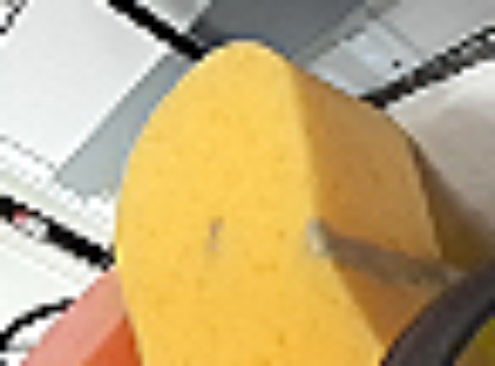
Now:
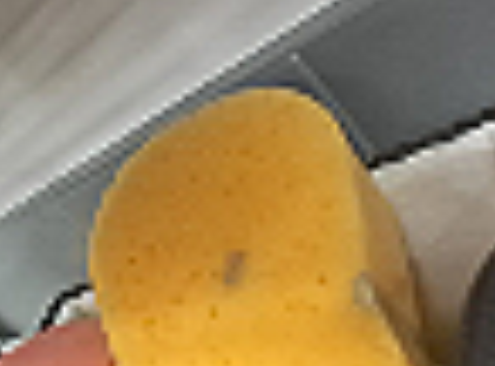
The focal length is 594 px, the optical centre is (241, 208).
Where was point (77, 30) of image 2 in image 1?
out of view
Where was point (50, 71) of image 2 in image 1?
out of view
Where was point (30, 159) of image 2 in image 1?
out of view
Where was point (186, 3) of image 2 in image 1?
out of view
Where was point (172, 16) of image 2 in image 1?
out of view
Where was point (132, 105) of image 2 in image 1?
out of view
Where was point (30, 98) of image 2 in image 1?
out of view
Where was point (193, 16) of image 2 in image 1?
out of view
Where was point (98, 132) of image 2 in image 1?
out of view
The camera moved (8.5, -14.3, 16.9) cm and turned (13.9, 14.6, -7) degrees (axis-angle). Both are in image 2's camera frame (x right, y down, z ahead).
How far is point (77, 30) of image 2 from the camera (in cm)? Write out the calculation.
Match in image 1: out of view, so can't triangulate
Estimated depth ≈ 38.8 cm
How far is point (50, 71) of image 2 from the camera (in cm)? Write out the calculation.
Match in image 1: out of view, so can't triangulate
Estimated depth ≈ 42.4 cm
